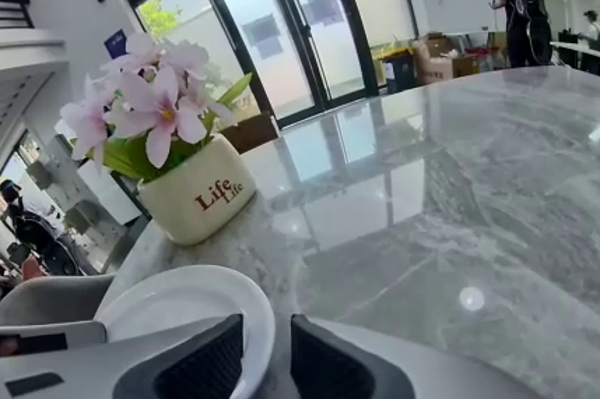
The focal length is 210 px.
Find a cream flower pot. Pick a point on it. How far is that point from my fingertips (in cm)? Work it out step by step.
Where the fingertips would meet: pixel (257, 313), depth: about 10.7 cm
Cream flower pot: pixel (193, 198), depth: about 19.1 cm
Ahead = object depth - fingertip depth = 19.1 - 10.7 = 8.4 cm
Right of the fingertips: about -6.4 cm
Down from the fingertips: about -6.8 cm
Straight-line distance = sqrt(ahead^2 + right^2 + down^2) = sqrt(8.4^2 + (-6.4)^2 + (-6.8)^2) = 12.6 cm
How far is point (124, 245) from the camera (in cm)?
231.6
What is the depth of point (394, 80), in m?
2.265
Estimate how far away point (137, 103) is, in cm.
12.0
